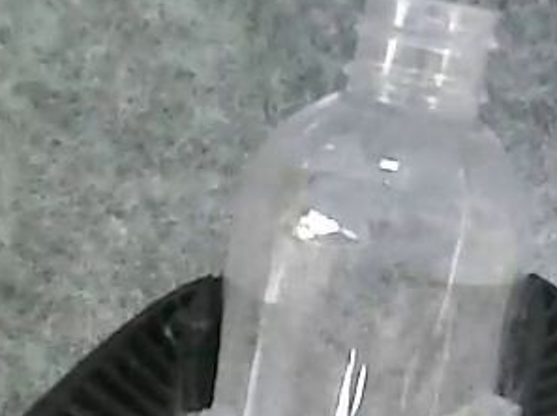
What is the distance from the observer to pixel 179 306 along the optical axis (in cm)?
12.2

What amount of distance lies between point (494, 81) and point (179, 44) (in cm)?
5.7

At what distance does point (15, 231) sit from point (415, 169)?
0.069 metres

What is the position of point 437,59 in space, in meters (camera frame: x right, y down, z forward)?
(0.028, -0.026, 0.149)

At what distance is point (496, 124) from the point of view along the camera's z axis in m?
0.154

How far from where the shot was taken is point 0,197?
0.487 feet

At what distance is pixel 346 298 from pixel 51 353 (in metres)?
0.055

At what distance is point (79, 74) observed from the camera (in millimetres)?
144

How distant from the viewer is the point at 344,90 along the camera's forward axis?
0.490 feet

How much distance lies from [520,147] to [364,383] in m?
0.052

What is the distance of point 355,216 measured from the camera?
0.466 ft

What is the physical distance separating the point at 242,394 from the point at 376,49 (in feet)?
0.209

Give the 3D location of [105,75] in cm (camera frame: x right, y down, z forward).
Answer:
(-2.9, -2.2, 14.4)

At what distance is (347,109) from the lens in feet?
0.490

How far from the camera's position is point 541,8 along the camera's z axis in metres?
0.149

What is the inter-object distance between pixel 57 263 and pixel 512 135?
0.280 ft

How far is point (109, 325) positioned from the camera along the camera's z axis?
15.7 centimetres

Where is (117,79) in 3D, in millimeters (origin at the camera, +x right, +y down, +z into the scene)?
(-27, -22, 144)
